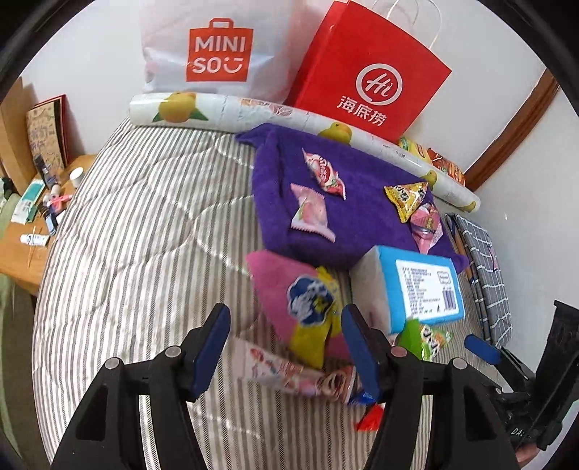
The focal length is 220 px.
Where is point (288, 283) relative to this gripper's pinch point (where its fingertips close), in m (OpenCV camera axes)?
(0.003, -0.011, 0.030)

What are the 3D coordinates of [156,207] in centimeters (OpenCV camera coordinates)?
(-14.2, -4.8, 21.2)

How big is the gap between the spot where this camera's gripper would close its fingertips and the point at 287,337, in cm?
3.9

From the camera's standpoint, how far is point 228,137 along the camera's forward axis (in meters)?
0.303

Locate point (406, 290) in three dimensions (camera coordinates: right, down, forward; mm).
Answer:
(117, 38, 191)

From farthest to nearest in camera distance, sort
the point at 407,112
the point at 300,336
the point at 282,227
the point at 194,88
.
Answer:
the point at 407,112, the point at 194,88, the point at 282,227, the point at 300,336

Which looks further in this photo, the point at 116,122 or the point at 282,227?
the point at 116,122

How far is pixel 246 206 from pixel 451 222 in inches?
18.17

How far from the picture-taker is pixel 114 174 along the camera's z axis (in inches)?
8.19

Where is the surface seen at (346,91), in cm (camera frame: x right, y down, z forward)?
(10.1, -26.6, 29.0)

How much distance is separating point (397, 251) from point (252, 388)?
194 mm

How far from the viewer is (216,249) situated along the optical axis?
0.215 meters

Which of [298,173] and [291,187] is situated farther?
[298,173]

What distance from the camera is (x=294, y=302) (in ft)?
0.511

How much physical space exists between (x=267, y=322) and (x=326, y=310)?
0.067m

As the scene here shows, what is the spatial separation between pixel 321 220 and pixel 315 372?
16.0 centimetres

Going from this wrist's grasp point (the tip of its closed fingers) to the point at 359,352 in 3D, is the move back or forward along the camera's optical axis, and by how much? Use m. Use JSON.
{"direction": "back", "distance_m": 0.046}

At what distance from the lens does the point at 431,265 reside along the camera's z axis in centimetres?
22.4

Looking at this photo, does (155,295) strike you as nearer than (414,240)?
Yes

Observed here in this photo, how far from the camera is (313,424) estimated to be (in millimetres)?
158

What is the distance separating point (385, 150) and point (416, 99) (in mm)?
125

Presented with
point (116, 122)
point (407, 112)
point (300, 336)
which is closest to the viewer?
point (300, 336)

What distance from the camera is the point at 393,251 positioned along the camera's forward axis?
0.209 m

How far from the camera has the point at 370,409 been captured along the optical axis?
0.174 meters

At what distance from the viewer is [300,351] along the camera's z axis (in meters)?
0.155

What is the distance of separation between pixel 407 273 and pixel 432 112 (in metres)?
0.510

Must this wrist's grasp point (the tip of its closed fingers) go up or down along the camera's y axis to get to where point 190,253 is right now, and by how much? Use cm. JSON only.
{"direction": "up", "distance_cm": 3.3}
